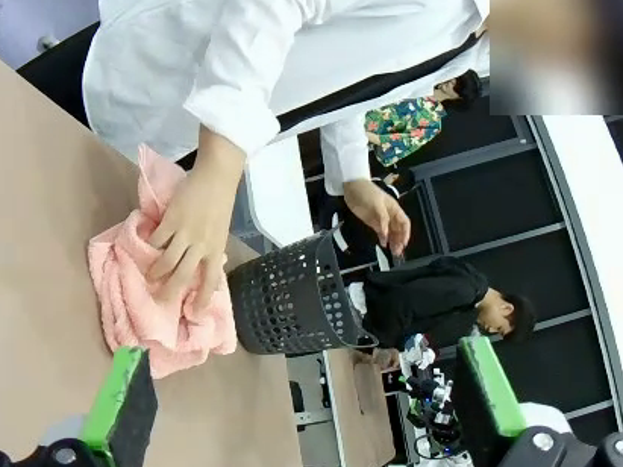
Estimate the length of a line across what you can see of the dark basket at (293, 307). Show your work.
True size ≈ 20.8 cm
Edges: (273, 252), (311, 353)
Size in the image = sqrt((311 - 273)^2 + (353 - 252)^2) = 108 px
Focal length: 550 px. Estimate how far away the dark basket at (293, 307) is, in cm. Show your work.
Depth = focal length * true size / size in the image = 550 * 20.8 / 108 = 105.9 cm
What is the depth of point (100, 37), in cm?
82.0
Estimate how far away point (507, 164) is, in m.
4.863
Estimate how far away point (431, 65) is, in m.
0.833
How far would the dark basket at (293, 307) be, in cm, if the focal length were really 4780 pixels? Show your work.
Depth = focal length * true size / size in the image = 4780 * 20.8 / 108 = 920.6 cm
